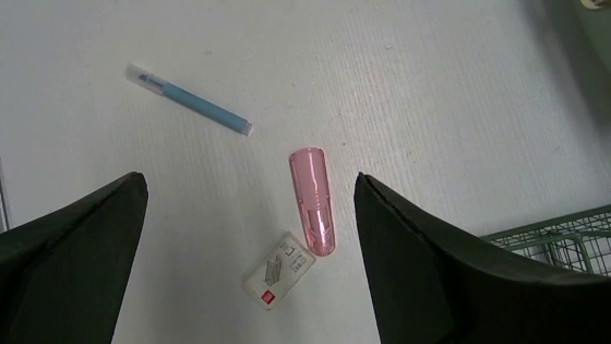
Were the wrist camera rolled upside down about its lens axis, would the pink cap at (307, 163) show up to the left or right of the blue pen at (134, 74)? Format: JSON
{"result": "left"}

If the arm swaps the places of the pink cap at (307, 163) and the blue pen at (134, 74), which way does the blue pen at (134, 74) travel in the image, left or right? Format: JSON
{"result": "right"}

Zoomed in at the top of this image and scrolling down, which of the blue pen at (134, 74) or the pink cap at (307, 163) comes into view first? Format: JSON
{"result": "the blue pen"}

